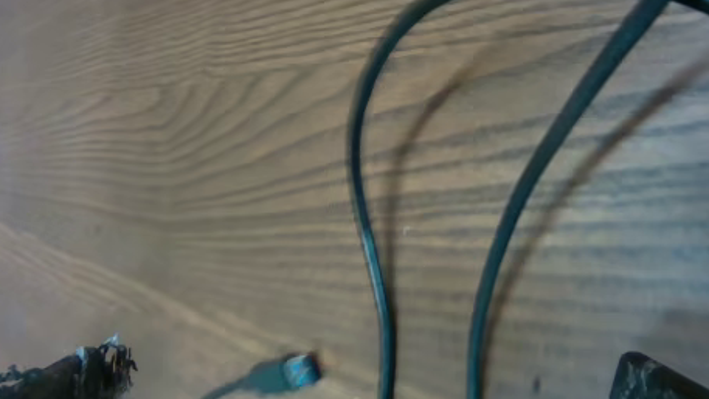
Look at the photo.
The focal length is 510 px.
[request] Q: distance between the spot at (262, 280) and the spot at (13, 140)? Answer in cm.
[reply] about 42.7 cm
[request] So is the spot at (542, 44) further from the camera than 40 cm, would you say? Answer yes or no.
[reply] no
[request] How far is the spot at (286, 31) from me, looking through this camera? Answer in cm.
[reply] about 23.9 cm
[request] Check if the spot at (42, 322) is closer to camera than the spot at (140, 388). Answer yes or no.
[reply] no
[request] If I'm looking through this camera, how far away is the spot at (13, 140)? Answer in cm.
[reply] about 52.1 cm
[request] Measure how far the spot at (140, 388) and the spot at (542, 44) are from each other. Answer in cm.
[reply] about 29.2 cm
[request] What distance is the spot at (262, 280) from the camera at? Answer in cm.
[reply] about 23.9 cm
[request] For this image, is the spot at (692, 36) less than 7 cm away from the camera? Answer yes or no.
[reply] no
